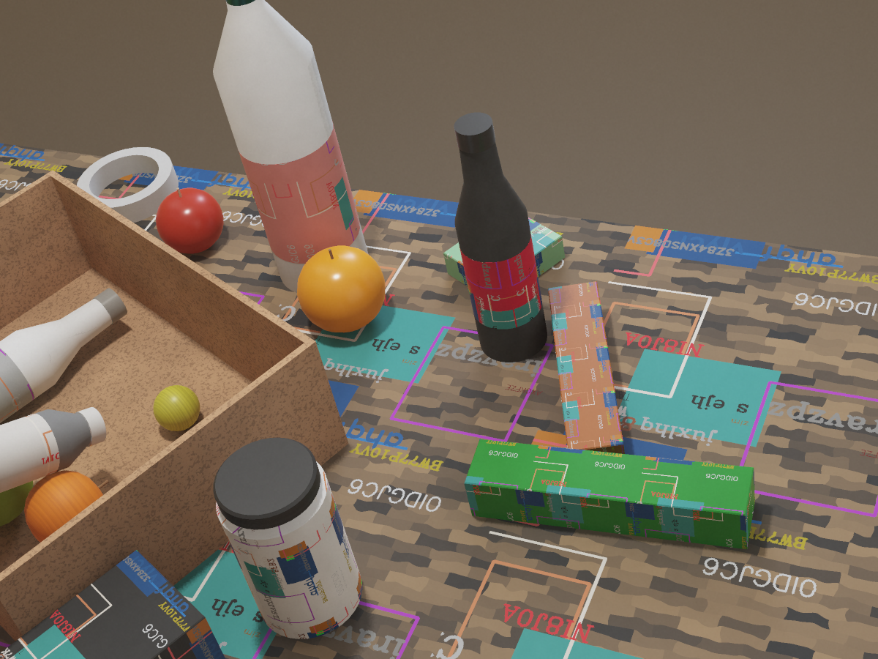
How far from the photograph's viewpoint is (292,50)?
3.824 ft

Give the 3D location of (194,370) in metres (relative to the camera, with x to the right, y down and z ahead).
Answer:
(-0.222, 0.038, 1.265)

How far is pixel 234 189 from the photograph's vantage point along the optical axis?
57.72 inches

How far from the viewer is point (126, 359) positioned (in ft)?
4.241

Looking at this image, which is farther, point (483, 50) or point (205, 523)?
point (483, 50)

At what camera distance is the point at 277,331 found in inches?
44.07

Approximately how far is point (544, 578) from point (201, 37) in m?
2.744

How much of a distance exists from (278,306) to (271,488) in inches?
15.26

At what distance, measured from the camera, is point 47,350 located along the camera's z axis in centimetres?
124.9

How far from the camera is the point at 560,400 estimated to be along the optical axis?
3.819 feet

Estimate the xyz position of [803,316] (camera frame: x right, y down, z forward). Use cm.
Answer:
(31.1, -1.1, 118.6)

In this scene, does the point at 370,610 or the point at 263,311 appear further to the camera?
the point at 263,311

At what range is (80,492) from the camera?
1096 millimetres

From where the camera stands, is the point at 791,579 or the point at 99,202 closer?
the point at 791,579

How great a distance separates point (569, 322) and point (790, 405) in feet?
0.637

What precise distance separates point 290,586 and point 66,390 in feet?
1.304

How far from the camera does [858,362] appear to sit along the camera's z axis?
3.732 feet
